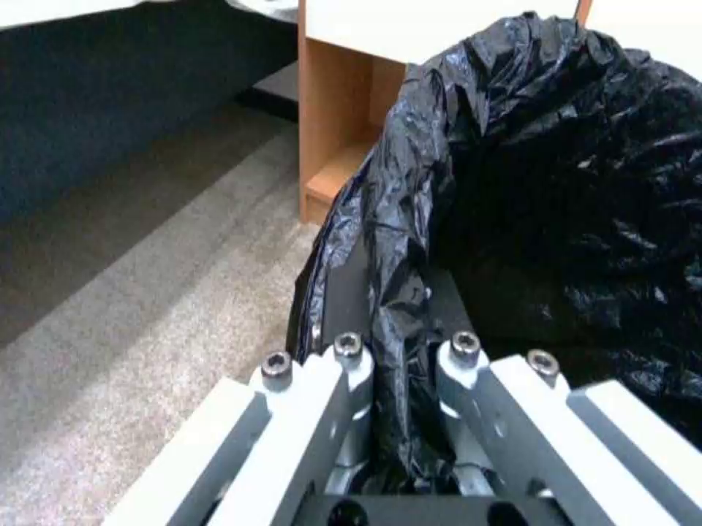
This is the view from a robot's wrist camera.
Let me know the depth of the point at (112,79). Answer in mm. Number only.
427
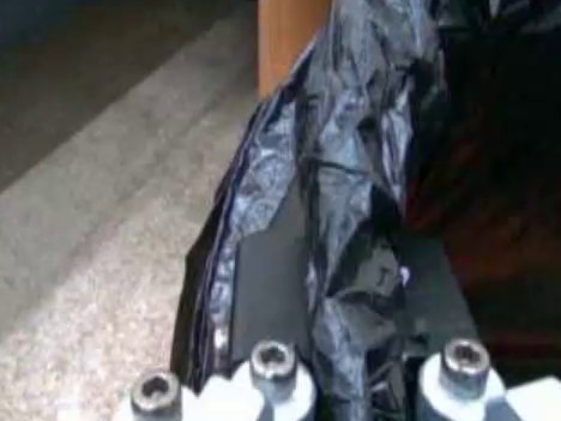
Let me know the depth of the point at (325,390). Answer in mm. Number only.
94
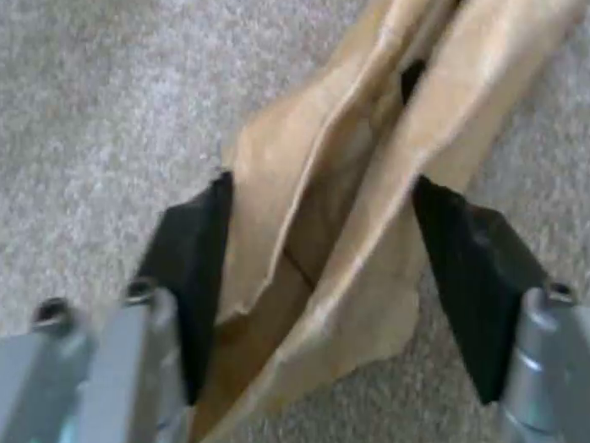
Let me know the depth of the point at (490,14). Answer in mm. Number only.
100
